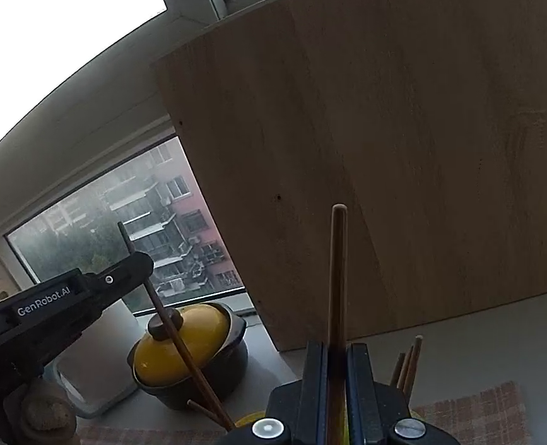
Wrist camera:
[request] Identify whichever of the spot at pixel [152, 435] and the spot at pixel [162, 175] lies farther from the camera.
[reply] spot at pixel [162, 175]
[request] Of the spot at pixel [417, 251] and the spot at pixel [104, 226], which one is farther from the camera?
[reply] spot at pixel [104, 226]
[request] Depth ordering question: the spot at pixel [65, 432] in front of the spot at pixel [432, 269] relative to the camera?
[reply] Yes.
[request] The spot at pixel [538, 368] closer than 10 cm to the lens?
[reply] No.
